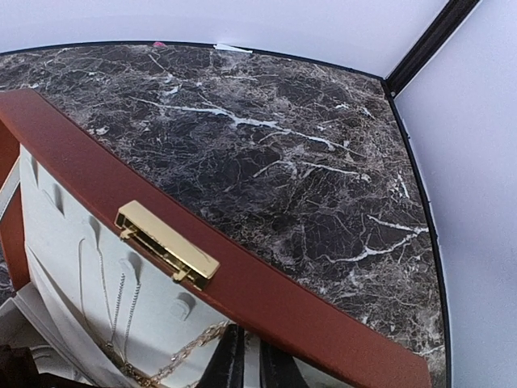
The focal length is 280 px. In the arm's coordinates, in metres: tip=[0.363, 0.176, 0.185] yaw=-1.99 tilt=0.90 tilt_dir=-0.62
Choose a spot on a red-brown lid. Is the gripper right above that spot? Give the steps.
Red-brown lid: pixel (266, 300)
Going straight down, the gripper lands at: (251, 335)
Gap right in the image ≈ 0.000 m
Gap up in the image ≈ 0.013 m
Image right, in the arm's axes = (cos(yaw), sin(yaw)) = (cos(-1.99), sin(-1.99)) = (-0.407, -0.913)
Image up, in the arm's axes = (-sin(yaw), cos(yaw)) = (0.913, -0.407)
Move = gap right * image right + gap up * image up = 0.000 * (-0.407, -0.913) + 0.013 * (0.913, -0.407) = (0.012, -0.005) m
New position = tip + move = (0.363, 0.176) + (0.012, -0.005) = (0.375, 0.171) m
Length of the move = sqrt(0.012^2 + (-0.005)^2) = 0.013 m
Lined up (within 0.02 m)? 0.013 < 0.02, so yes
